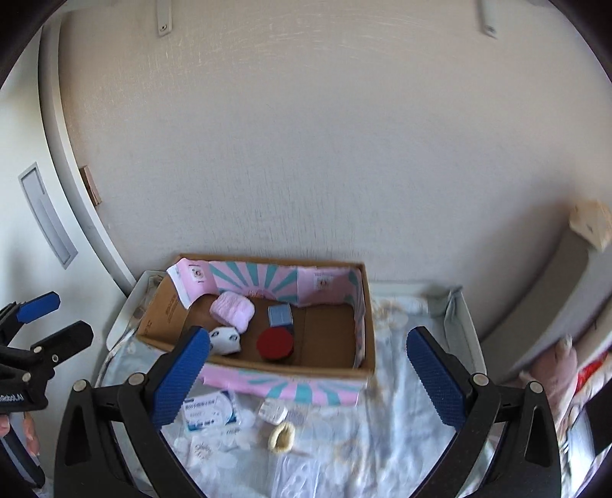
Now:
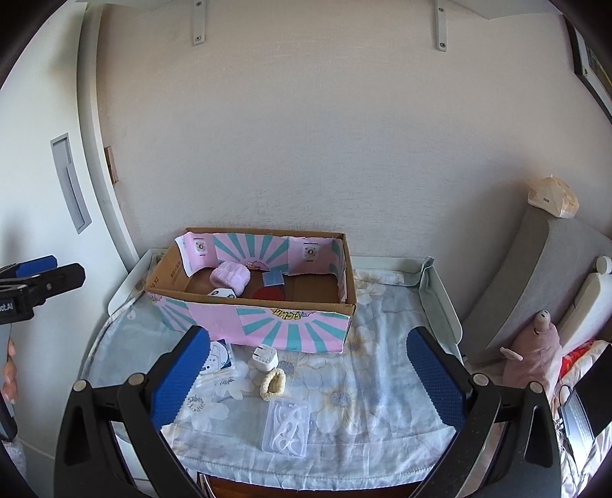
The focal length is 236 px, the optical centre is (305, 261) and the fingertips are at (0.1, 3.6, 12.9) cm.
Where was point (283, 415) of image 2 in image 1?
[291, 468]
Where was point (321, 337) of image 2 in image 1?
[334, 391]
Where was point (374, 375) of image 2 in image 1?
[389, 428]
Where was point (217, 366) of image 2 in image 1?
[222, 421]
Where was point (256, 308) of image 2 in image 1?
[262, 372]
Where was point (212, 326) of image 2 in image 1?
[214, 376]
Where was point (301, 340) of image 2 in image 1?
[312, 392]
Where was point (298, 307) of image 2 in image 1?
[308, 372]
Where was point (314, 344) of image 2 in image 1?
[327, 396]
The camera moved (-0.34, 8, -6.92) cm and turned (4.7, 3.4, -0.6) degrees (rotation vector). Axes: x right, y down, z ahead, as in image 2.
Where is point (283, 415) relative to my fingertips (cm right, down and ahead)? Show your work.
Match in image 1: (291, 468)
Lens distortion: too large to triangulate
Depth by eye ≈ 26.2 cm
Right of the camera ≈ -2.9 cm
Down from the camera ≈ 20.2 cm
Offset = (right, down, depth) - fingertips = (-2.9, 20.2, 26.2) - (0.1, 3.6, 12.9) = (-3.0, 16.6, 13.3) cm
Between the fingers? no
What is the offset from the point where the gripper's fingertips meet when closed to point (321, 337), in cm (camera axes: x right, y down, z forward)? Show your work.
Match in image 1: (334, 391)
Lens distortion: too large to triangulate
Depth by eye ≈ 32.6 cm
Right of the camera ≈ 2.2 cm
Down from the camera ≈ 11.0 cm
Offset = (right, down, depth) - fingertips = (2.2, 11.0, 32.6) - (0.1, 3.6, 12.9) = (2.1, 7.4, 19.7) cm
Between the fingers? no
